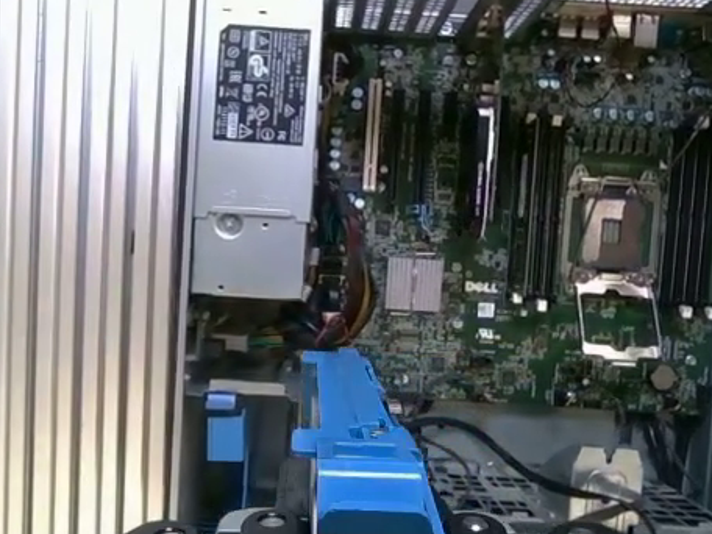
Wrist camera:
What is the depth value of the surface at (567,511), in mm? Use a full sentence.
Measured from the camera, the surface at (567,511) is 431 mm away.
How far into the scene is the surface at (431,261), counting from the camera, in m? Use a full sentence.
From the viewpoint of this photo, the surface at (431,261) is 0.500 m away.
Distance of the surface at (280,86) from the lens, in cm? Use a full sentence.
Along the camera's viewing axis, the surface at (280,86) is 35.0 cm out.
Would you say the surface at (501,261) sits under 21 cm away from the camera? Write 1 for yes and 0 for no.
0
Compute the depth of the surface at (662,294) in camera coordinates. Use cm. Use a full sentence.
Looking through the camera, the surface at (662,294) is about 52.2 cm away.
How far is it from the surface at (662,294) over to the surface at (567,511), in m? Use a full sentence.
The surface at (662,294) and the surface at (567,511) sit about 0.200 m from each other.
